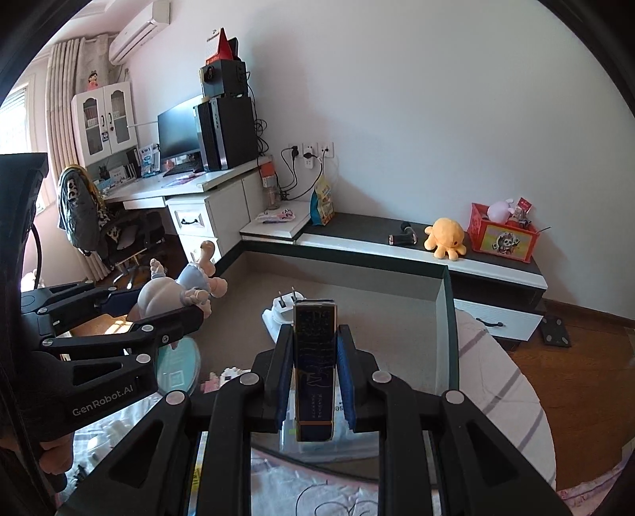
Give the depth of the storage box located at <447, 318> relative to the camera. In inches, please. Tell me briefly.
8.4 inches, roughly.
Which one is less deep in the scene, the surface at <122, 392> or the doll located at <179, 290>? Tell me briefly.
The surface at <122, 392> is nearer the lens.
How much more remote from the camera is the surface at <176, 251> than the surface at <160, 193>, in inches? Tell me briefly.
The surface at <176, 251> sits 34.6 inches further back.
